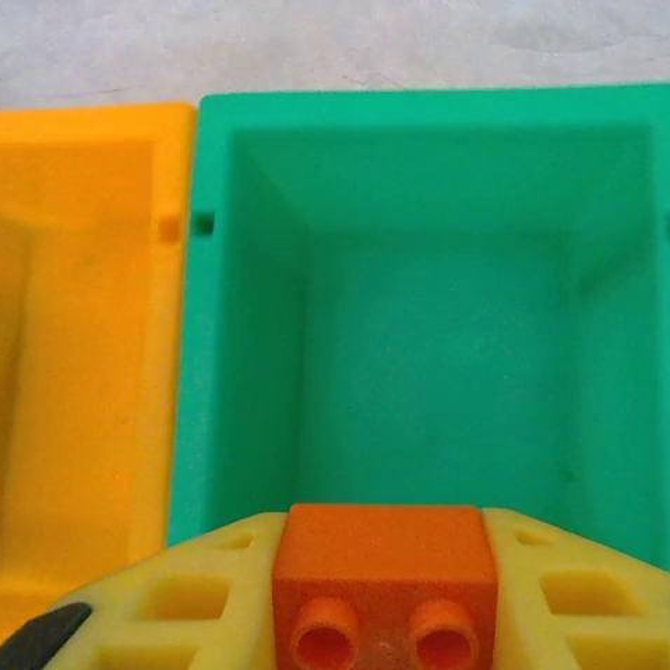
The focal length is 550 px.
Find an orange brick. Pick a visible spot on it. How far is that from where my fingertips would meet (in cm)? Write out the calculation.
Where the fingertips would meet: pixel (383, 543), depth ≈ 9.3 cm
Orange brick: pixel (378, 586), depth ≈ 6.6 cm
Ahead = object depth - fingertip depth = 6.6 - 9.3 = -2.7 cm
Right of the fingertips ≈ -0.1 cm
Down from the fingertips ≈ -0.5 cm
Straight-line distance = √(ahead² + right² + down²) = √((-2.7)² + (-0.1)² + (-0.5)²) = 2.7 cm
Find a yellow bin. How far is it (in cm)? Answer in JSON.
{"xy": [60, 205], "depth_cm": 19.8}
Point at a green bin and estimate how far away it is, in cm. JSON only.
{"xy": [444, 282], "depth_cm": 20.3}
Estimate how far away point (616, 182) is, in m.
0.144
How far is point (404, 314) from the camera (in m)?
0.203
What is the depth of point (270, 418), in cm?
16.9
